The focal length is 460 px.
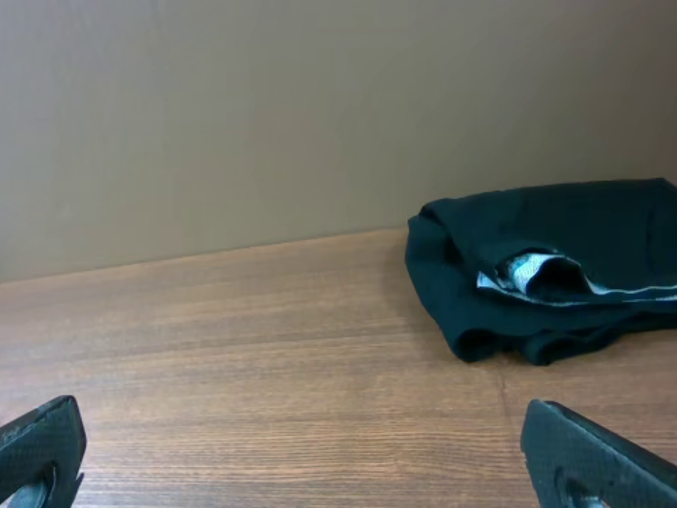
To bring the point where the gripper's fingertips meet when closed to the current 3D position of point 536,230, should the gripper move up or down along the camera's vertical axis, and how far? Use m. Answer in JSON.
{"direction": "up", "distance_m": 0.056}

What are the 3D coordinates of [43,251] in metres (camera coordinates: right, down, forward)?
(-0.456, -0.003, 0.678)

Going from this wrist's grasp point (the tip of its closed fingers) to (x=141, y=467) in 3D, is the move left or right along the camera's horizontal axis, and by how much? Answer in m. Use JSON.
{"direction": "left", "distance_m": 0.140}

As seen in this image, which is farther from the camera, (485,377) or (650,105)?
(650,105)

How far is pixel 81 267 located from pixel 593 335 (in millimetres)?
682

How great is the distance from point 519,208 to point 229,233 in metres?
0.379

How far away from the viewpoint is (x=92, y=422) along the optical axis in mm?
380

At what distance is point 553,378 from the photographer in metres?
0.341

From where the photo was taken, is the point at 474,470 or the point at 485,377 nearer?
the point at 474,470

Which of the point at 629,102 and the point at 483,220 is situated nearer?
the point at 483,220

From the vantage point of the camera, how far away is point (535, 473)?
0.095m

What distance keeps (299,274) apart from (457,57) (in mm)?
304

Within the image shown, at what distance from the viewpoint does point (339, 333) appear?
43.5 cm

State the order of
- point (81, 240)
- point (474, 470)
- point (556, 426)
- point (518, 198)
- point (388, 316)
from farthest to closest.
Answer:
point (81, 240) > point (518, 198) > point (388, 316) > point (474, 470) > point (556, 426)

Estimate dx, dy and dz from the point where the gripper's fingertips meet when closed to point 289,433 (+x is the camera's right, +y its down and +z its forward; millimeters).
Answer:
(-31, 98, 240)

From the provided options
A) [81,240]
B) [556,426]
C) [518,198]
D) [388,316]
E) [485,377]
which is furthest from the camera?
[81,240]

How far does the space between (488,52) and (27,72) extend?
54.9 centimetres

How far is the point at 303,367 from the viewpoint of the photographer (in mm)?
399

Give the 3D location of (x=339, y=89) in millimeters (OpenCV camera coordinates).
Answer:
(0, -192, 535)

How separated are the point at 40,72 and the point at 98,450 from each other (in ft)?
1.505

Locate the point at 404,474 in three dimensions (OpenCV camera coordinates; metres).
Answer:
(0.041, 0.139, 0.290)

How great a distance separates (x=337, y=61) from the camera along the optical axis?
0.519m

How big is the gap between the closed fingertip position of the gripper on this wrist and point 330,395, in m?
0.280

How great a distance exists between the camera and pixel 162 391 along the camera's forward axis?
15.81 inches

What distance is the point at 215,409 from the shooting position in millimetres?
370

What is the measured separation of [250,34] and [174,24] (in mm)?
88

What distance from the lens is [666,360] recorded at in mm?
339
